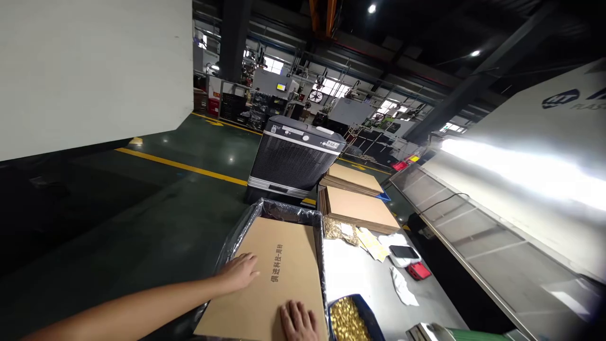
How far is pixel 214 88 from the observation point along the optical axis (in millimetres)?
3566

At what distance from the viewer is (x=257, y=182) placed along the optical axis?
1.354 m

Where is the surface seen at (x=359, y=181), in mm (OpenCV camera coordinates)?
(584, 148, 1448)

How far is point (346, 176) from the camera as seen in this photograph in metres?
1.529

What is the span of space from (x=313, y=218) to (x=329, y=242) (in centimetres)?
18.4

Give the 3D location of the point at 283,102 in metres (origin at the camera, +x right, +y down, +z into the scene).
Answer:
(-0.388, -1.991, 3.263)

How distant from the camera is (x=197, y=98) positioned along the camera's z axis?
14.585 ft

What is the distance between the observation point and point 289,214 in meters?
0.821

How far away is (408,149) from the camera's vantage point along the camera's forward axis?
489.5 centimetres

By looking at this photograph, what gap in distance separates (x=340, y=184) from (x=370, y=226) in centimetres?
44.4

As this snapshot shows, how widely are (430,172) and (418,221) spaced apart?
0.561 metres

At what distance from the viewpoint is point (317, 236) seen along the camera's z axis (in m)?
0.764

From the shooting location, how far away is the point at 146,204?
137.2cm

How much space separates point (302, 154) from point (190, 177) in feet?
5.013

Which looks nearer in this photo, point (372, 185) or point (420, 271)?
point (420, 271)

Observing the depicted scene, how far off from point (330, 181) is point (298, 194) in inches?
14.96

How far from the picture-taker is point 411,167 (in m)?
1.370

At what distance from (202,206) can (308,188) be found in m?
1.159

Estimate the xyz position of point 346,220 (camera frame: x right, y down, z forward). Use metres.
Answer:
(0.291, 0.422, 0.935)
